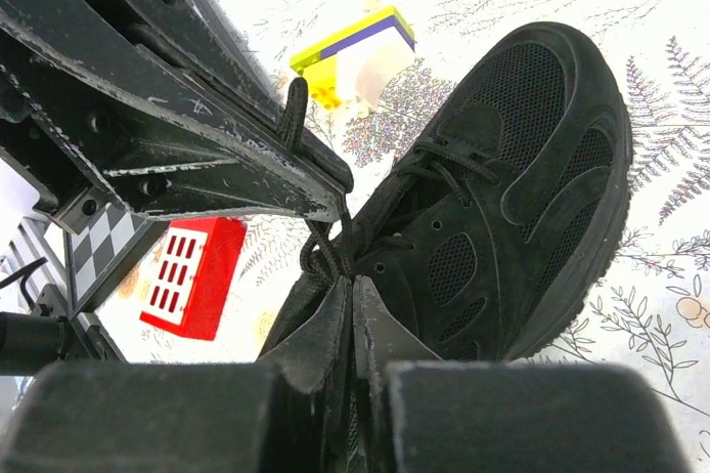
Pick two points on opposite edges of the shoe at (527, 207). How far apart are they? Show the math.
Actual span ≈ 10.9 cm
Edges: (426, 127), (606, 270)
Span in pixels = √((606 - 426)² + (270 - 127)²) = 230 px
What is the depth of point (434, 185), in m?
0.194
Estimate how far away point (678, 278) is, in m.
0.197
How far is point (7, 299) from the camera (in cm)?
60.7
